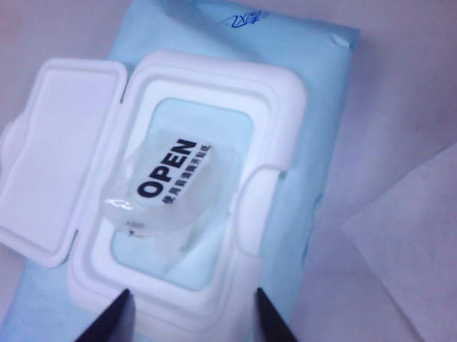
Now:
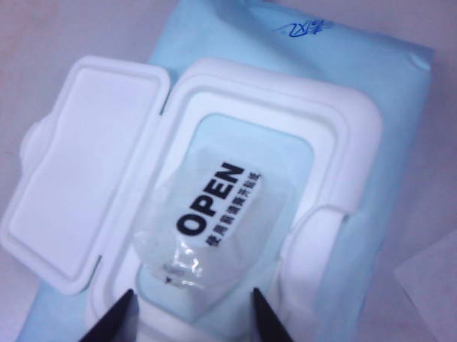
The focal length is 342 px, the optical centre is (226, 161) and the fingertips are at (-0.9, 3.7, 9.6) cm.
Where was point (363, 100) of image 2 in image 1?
[290, 76]
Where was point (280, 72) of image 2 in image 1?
[221, 58]
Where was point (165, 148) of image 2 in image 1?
[127, 131]
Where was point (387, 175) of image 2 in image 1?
[317, 137]
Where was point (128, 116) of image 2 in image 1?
[92, 107]
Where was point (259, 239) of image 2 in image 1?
[211, 198]
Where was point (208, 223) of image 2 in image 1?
[164, 187]
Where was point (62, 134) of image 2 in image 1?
[35, 129]
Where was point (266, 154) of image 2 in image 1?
[214, 128]
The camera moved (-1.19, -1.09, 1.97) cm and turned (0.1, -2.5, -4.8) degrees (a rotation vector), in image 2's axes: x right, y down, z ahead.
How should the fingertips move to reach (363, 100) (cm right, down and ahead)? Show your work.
Same point in image 1: (290, 76)
Lens distortion: small
Corrected for the turn = (290, 76) rotated by (-0.1, 2.5, 4.8) degrees = (312, 82)
Disparity in x = 312 - 363 = -51 px
Pixels from centre = 312 - 226 = 86 px
Depth = (focal length * move right - pixels from centre * move ahead) / disparity = (342 * (-1.19) - 86 * 1.97) / (-51) = (-406.98 - 169.42) / (-51) = -576.4 / (-51) = 11.3 cm
Right of the camera = (x - centre x) * depth / focal length = (363 - 226) * 11.3 / 342 = 4.5 cm
Down from the camera = (y - centre y) * depth / focal length = (100 - 161) * 11.3 / 342 = -2.0 cm
From the fingertips = (right, down, depth) - fingertips = (4.5, -2.0, 11.3) - (-0.9, 3.7, 9.6) = (5.4, -5.7, 1.7) cm
Would the fingertips close on that exact spot? no
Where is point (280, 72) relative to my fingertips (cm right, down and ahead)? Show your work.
Same point in image 1: (221, 58)
Lens distortion: small
Corrected for the turn = (221, 58) rotated by (-0.1, 2.5, 4.8) degrees = (245, 59)
Disparity in x = 245 - 280 = -35 px
Pixels from centre = 245 - 226 = 19 px
Depth = (focal length * move right - pixels from centre * move ahead) / disparity = (342 * (-1.19) - 19 * 1.97) / (-35) = (-406.98 - 37.43) / (-35) = -444.41 / (-35) = 12.7 cm
Right of the camera = (x - centre x) * depth / focal length = (280 - 226) * 12.7 / 342 = 2.0 cm
Down from the camera = (y - centre y) * depth / focal length = (72 - 161) * 12.7 / 342 = -3.3 cm
From the fingertips = (right, down, depth) - fingertips = (2.0, -3.3, 12.7) - (-0.9, 3.7, 9.6) = (2.9, -7.0, 3.1) cm
Would the fingertips close on that exact spot? no
